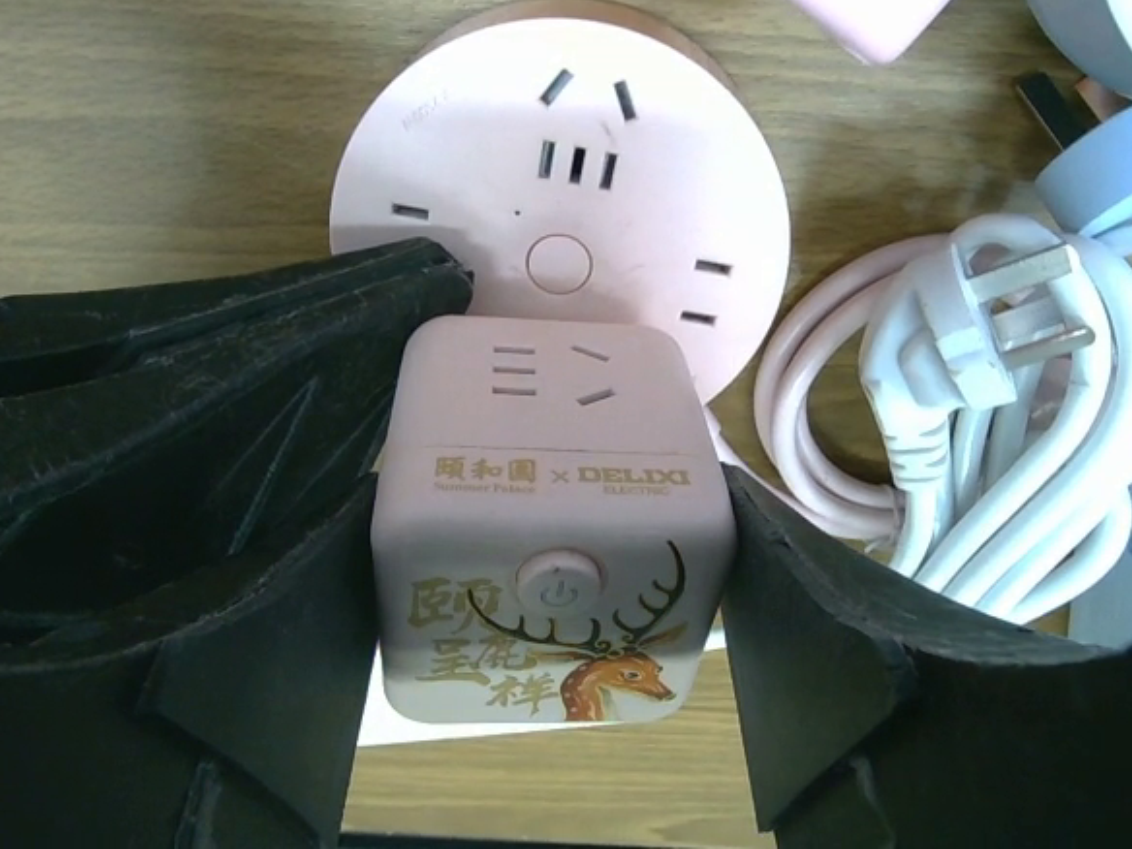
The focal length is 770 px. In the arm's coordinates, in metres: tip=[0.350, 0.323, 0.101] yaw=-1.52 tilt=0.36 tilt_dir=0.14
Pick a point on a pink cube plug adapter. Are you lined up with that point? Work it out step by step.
Pink cube plug adapter: at (557, 539)
Where the gripper would land: (554, 488)
Error right in the image ≈ 0.004 m
Error up in the image ≈ 0.016 m (as if seen from straight overhead; perspective puts the point's pixel below the landing spot)
Image right, in the arm's axes = (cos(yaw), sin(yaw)) = (cos(-1.52), sin(-1.52)) = (0.051, -0.999)
Image up, in the arm's axes = (-sin(yaw), cos(yaw)) = (0.999, 0.051)
Move = error right * image right + error up * image up = 0.004 * (0.051, -0.999) + 0.016 * (0.999, 0.051) = (0.016, -0.003) m
Target = tip + move = (0.350, 0.323) + (0.016, -0.003) = (0.366, 0.320) m
Distance to move = sqrt(0.016^2 + (-0.003)^2) = 0.016 m
Lined up (within 0.02 m)? 0.016 < 0.02, so yes
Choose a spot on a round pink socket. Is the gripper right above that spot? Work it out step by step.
Round pink socket: at (559, 171)
Where the gripper would land: (554, 488)
Error right in the image ≈ 0.001 m
Error up in the image ≈ 0.052 m
Image right, in the arm's axes = (cos(yaw), sin(yaw)) = (cos(-1.52), sin(-1.52)) = (0.051, -0.999)
Image up, in the arm's axes = (-sin(yaw), cos(yaw)) = (0.999, 0.051)
Move = error right * image right + error up * image up = 0.001 * (0.051, -0.999) + 0.052 * (0.999, 0.051) = (0.052, 0.002) m
Target = tip + move = (0.350, 0.323) + (0.052, 0.002) = (0.402, 0.325) m
Distance to move = sqrt(0.052^2 + 0.002^2) = 0.052 m
Lined up (within 0.02 m)? 0.052 >= 0.02, so no
